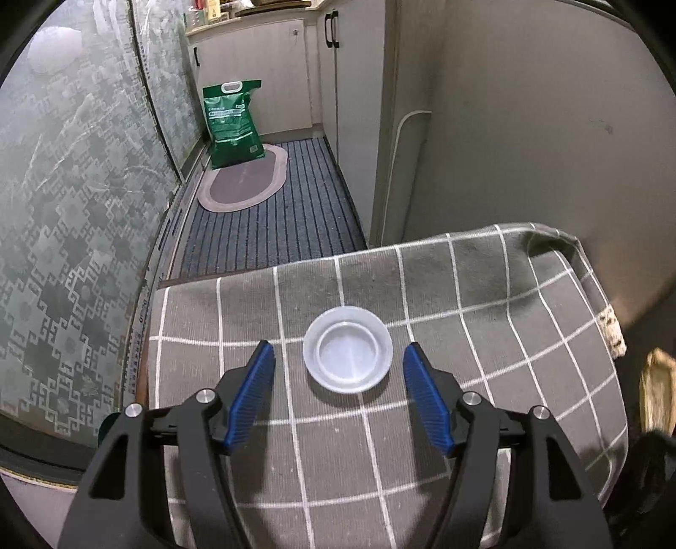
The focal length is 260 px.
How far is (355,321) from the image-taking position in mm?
122

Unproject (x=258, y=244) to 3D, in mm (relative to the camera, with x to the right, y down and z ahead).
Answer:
(-242, -110, 780)

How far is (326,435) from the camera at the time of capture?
101 millimetres

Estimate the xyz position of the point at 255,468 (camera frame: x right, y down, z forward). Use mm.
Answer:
(-36, 83, 89)

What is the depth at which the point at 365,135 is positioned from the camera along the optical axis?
20.23 inches

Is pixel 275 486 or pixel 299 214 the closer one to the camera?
pixel 275 486

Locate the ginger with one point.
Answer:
[655, 392]

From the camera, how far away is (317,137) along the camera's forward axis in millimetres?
1228

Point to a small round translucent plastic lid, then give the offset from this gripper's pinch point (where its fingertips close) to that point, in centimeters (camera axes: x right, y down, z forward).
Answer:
[347,355], offset (0.5, 0.1, -1.1)

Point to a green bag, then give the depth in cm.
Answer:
[232, 122], 95.2 cm

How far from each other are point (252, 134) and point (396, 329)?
4.015 ft

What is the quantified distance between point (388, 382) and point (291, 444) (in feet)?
0.177

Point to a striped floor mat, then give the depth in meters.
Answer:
(274, 211), 0.870 meters

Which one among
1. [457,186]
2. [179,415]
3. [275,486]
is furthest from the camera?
[457,186]

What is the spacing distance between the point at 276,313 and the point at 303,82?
126.5cm

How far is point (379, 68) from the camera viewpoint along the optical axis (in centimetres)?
32.9

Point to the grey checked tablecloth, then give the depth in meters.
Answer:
(486, 296), 0.131 meters

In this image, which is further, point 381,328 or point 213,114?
point 213,114

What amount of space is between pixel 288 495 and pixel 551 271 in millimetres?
200

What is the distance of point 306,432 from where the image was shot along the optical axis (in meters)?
0.101

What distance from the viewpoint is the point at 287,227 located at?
81.9 cm

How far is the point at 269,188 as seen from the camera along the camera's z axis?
3.133 ft
